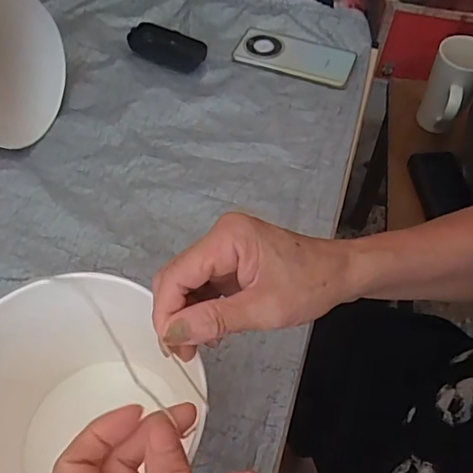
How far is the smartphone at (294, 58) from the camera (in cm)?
67.9
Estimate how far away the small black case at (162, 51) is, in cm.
66.8
